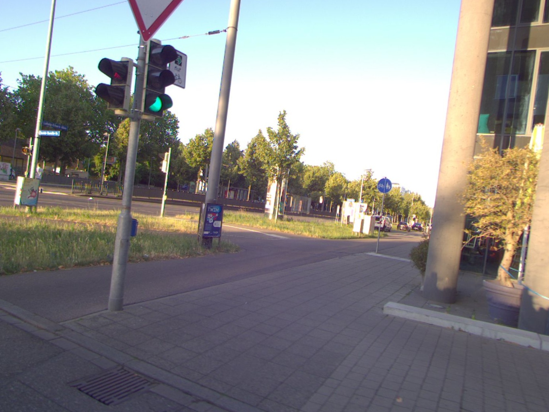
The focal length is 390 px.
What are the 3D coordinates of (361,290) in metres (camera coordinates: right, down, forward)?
(1.73, 1.62, 7.77)

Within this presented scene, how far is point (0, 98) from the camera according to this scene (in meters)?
42.3

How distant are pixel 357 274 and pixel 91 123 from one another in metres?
56.8

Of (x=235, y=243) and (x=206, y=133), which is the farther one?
(x=206, y=133)

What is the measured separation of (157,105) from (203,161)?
35.9 meters

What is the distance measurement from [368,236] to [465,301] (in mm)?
20419

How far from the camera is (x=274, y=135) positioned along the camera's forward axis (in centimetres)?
2446

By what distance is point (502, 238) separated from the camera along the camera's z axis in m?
6.35

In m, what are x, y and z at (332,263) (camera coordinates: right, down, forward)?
(1.65, 1.57, 11.10)

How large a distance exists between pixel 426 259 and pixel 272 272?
3.31m

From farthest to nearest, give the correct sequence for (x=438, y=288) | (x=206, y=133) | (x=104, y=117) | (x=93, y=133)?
(x=104, y=117) > (x=93, y=133) > (x=206, y=133) > (x=438, y=288)

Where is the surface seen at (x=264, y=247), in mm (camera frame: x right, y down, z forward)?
(-331, 1328, 13138)

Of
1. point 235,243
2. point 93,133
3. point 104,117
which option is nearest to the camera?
point 235,243

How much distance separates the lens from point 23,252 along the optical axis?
22.5 feet

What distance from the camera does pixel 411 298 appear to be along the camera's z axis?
7.50 metres

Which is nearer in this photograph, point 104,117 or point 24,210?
point 24,210

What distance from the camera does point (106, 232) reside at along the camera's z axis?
35.2 feet

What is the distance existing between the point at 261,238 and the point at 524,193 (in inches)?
417

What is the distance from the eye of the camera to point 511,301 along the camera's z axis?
6180 millimetres

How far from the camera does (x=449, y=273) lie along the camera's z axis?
24.5 feet

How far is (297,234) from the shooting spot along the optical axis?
66.9 feet

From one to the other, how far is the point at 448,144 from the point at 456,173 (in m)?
0.59

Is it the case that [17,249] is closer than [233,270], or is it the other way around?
[17,249]
